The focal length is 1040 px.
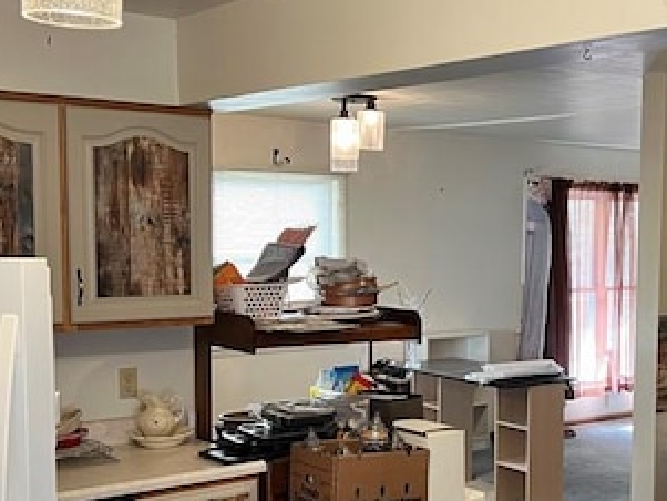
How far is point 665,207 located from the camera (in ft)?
14.8

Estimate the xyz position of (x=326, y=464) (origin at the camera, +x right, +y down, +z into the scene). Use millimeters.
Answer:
(-21, 679, 3282)

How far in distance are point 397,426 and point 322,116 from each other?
344 cm

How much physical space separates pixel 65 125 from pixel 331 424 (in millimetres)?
1358

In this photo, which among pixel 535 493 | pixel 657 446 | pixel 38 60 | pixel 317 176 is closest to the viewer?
pixel 38 60

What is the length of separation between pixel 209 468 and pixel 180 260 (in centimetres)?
78

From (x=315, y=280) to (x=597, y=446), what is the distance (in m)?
4.48

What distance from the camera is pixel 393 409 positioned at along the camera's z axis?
4.00 m

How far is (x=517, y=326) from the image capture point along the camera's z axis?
8164mm

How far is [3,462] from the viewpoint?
7.51 feet

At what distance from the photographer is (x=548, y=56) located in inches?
98.2

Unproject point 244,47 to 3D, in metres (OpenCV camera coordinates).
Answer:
(-0.28, -0.66, 3.53)

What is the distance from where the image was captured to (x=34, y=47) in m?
3.68

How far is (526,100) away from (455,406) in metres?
2.19

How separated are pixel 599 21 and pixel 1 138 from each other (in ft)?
6.81

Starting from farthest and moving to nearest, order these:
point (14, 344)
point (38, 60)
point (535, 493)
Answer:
point (535, 493) → point (38, 60) → point (14, 344)

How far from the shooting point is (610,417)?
8.75 metres

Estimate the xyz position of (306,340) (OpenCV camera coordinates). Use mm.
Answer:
(-92, 322, 3734)

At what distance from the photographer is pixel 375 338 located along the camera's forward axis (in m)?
3.89

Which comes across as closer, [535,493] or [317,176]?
[535,493]

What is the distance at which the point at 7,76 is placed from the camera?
3641 mm

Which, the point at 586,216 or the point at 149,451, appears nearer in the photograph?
the point at 149,451

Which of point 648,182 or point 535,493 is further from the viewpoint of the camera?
point 535,493
